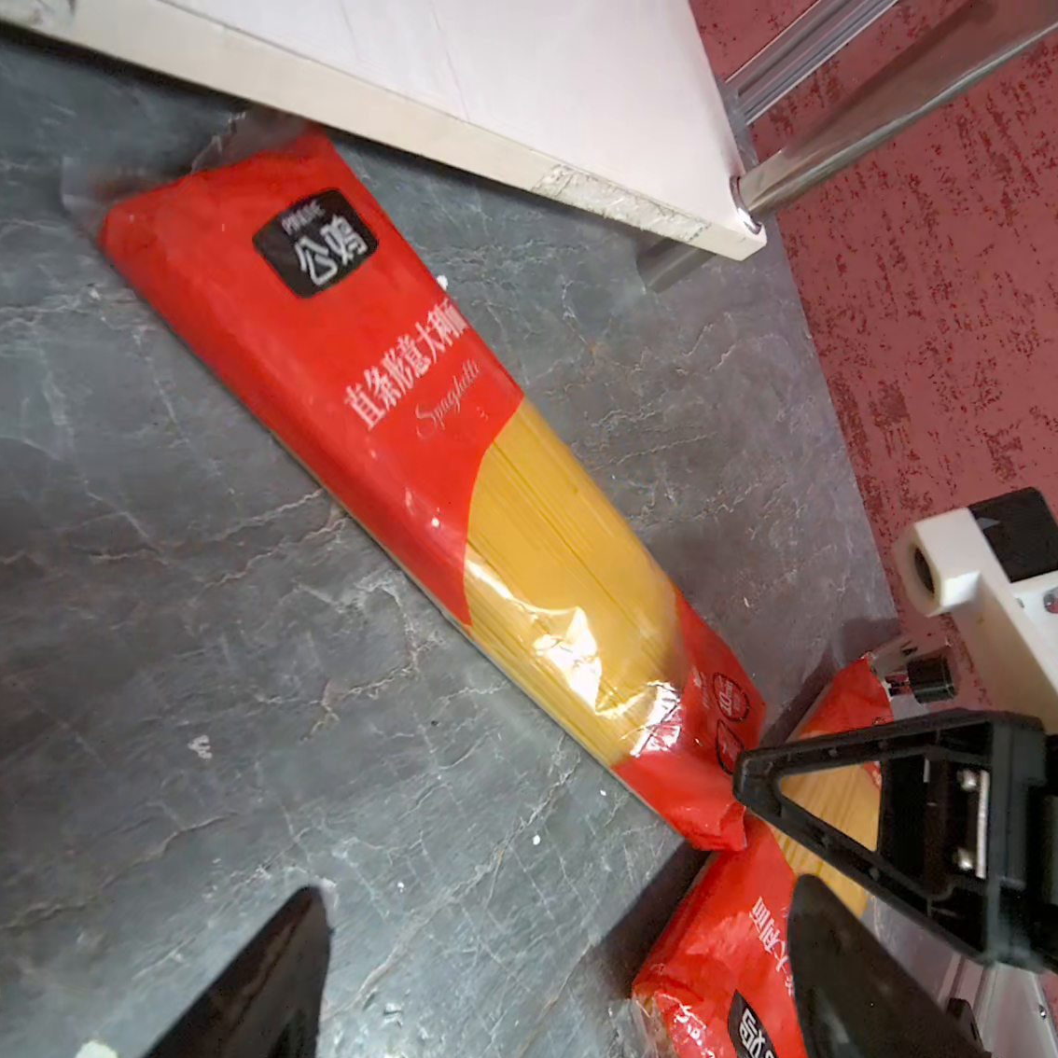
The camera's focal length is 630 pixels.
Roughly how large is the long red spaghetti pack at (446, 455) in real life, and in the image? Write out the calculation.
Actual span: about 25.0 cm
Edges: (196, 174), (721, 765)
Span in the image = sqrt((721 - 196)^2 + (765 - 174)^2) = 791 px
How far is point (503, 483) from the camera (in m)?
0.211
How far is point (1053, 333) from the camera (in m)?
0.527
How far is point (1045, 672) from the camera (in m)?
0.208
